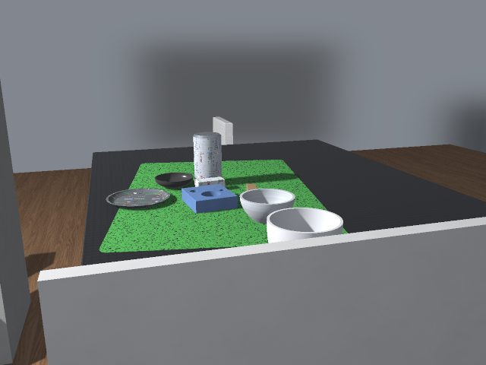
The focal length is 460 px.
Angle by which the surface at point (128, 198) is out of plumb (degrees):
88
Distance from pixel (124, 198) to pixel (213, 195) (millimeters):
197
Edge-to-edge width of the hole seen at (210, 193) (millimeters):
41
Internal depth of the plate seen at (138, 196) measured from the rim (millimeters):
8
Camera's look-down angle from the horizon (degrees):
15
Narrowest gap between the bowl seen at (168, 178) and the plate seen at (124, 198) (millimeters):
22
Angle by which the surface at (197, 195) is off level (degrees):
3
